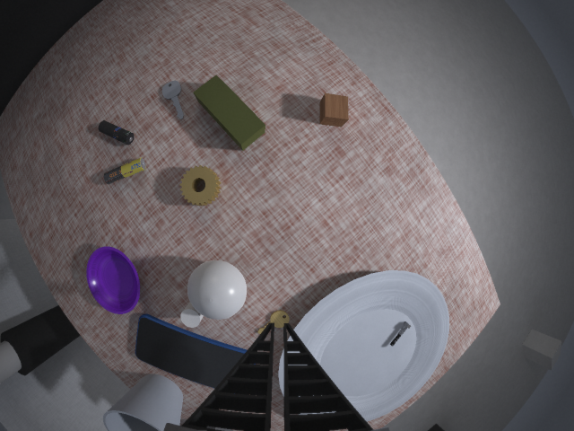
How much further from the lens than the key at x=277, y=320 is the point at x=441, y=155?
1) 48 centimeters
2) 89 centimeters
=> 2
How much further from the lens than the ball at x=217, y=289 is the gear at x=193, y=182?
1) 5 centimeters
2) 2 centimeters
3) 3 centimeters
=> 3
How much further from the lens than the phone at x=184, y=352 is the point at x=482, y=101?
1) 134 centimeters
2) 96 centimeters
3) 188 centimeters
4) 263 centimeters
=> 2
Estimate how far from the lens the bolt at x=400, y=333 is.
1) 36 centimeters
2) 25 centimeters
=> 2
